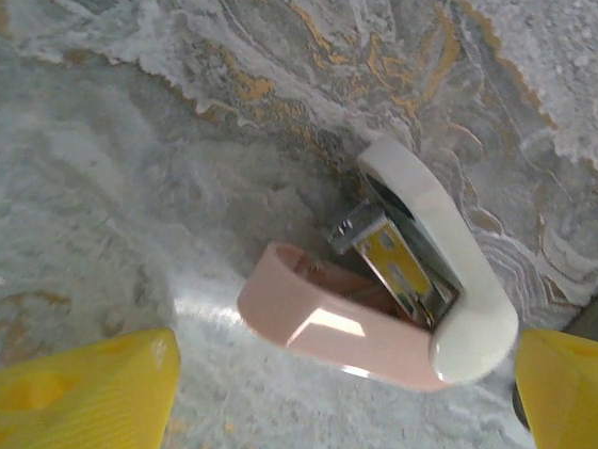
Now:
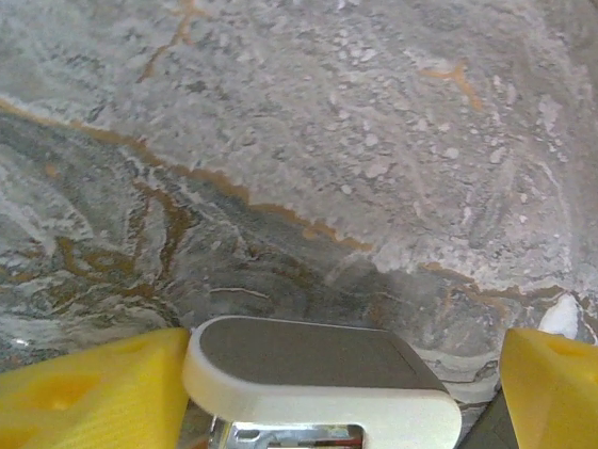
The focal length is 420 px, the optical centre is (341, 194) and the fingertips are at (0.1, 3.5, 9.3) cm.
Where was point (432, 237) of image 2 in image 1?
[596, 135]
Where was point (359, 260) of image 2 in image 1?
[546, 137]
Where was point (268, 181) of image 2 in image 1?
[515, 41]
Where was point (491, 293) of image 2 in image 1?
out of view
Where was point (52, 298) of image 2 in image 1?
[350, 86]
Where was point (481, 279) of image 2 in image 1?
out of view
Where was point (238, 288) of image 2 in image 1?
[466, 129]
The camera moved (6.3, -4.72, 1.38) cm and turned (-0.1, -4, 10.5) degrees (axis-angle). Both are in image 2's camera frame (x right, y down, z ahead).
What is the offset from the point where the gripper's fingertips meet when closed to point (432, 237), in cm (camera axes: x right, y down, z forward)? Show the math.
Same point in image 1: (596, 135)
Lens distortion: small
Corrected for the turn = (596, 135) rotated by (0.1, 4, -10.5) degrees = (622, 81)
Parallax in x = 622 - 432 = 190 px
Pixels from centre = 622 - 341 = 281 px
Depth = (focal length × move right - pixels from centre × move ahead) / parallax = (420 × 6.3 - 281 × 1.38) / 190 = (2646 - 387.78) / 190 = 2258.22 / 190 = 11.9 cm
Right of the camera = (x - centre x) × depth / focal length = (432 - 341) × 11.9 / 420 = 2.6 cm
Down from the camera = (y - centre y) × depth / focal length = (237 - 194) × 11.9 / 420 = 1.2 cm
Offset = (right, down, depth) - fingertips = (2.6, 1.2, 11.9) - (0.1, 3.5, 9.3) = (2.5, -2.3, 2.6) cm
Between the fingers? no
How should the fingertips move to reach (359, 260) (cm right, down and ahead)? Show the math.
Same point in image 1: (546, 137)
Lens distortion: small
Corrected for the turn = (546, 137) rotated by (0.1, 4, -10.5) degrees = (569, 94)
Parallax in x = 569 - 359 = 210 px
Pixels from centre = 569 - 341 = 228 px
Depth = (focal length × move right - pixels from centre × move ahead) / parallax = (420 × 6.3 - 228 × 1.38) / 210 = (2646 - 314.64) / 210 = 2331.36 / 210 = 11.1 cm
Right of the camera = (x - centre x) × depth / focal length = (359 - 341) × 11.1 / 420 = 0.5 cm
Down from the camera = (y - centre y) × depth / focal length = (260 - 194) × 11.1 / 420 = 1.7 cm
Offset = (right, down, depth) - fingertips = (0.5, 1.7, 11.1) - (0.1, 3.5, 9.3) = (0.4, -1.8, 1.8) cm
Between the fingers? no
